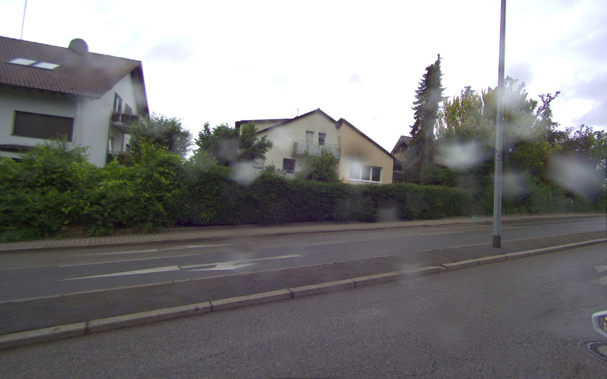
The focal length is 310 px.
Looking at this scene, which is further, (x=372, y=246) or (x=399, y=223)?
(x=399, y=223)

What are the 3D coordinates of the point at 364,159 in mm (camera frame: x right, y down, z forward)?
(5488, -2918, 29155)

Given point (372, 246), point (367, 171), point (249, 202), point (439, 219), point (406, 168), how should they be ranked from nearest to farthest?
1. point (372, 246)
2. point (249, 202)
3. point (439, 219)
4. point (367, 171)
5. point (406, 168)

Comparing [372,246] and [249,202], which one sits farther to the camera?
[249,202]

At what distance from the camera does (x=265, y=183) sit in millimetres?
15059

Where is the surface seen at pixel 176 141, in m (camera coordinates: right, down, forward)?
(-6.82, -2.54, 16.41)

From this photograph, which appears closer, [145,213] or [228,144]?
[145,213]

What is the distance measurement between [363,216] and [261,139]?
10667 millimetres

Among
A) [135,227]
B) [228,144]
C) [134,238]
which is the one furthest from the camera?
[228,144]

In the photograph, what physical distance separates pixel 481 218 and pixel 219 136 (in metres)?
19.7

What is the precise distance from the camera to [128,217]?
12114mm

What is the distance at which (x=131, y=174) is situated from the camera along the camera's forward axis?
1330cm

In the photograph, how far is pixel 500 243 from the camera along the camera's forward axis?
354 inches

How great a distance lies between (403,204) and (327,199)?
18.9ft

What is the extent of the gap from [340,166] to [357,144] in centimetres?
262

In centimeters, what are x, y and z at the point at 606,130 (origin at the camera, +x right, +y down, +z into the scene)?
(5346, -1040, 5535)

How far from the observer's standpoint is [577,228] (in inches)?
535

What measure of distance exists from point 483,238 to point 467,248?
12.6 feet

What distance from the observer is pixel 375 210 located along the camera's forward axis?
18753 mm

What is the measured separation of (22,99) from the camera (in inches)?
697

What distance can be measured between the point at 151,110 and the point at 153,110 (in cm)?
11

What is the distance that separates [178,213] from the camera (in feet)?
42.5

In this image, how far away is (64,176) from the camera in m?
11.5
